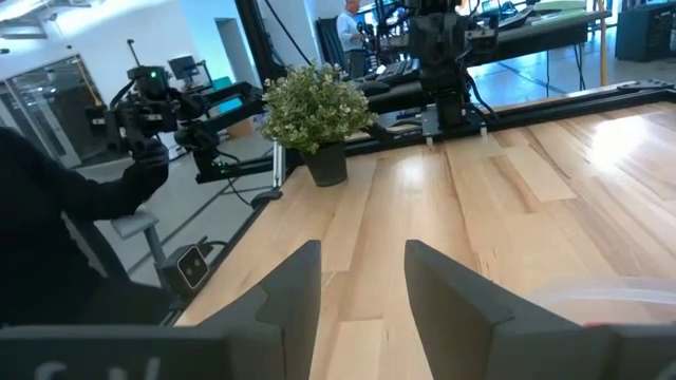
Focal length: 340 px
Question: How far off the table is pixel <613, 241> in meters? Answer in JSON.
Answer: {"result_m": 0.000}

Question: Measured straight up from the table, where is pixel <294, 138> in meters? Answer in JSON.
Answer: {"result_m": 0.116}

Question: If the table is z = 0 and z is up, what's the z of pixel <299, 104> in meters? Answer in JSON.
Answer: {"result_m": 0.164}

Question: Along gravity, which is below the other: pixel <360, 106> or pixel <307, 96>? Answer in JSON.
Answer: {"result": "pixel <360, 106>"}

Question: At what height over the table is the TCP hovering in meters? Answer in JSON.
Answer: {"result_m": 0.179}

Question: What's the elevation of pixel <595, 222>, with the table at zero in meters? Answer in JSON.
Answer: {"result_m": 0.000}

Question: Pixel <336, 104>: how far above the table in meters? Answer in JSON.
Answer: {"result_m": 0.148}

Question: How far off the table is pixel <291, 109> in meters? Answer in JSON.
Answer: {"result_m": 0.160}

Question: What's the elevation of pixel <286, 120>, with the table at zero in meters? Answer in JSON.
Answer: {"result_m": 0.146}

